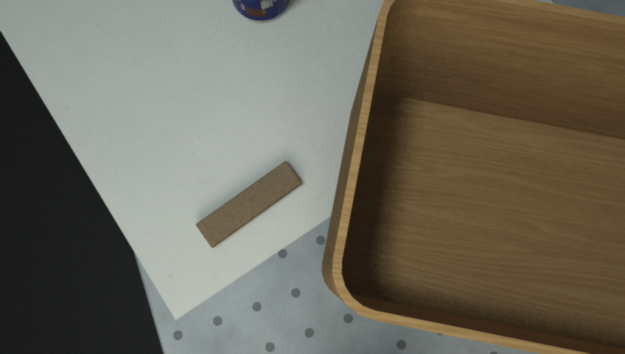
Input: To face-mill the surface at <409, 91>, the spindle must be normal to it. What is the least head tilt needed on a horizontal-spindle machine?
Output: 0°
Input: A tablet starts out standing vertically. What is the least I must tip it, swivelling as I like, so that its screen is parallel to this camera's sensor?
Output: 80°
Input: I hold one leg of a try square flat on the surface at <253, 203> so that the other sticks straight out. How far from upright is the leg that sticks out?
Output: 0°
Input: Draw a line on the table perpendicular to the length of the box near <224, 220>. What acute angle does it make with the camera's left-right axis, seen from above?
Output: 50°
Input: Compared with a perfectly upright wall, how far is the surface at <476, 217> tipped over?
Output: 90°
